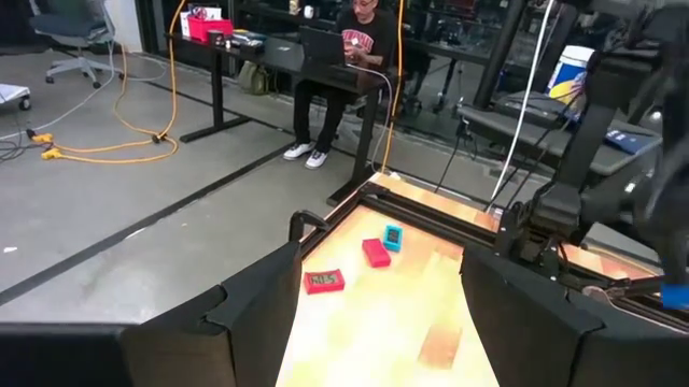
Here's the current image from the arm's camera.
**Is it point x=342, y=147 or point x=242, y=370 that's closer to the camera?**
point x=242, y=370

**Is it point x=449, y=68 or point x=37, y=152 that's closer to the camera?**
point x=37, y=152

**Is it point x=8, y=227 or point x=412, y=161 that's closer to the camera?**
point x=8, y=227

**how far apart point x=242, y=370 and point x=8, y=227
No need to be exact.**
approx. 2.4 meters

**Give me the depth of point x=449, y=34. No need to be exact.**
approx. 3.3 meters

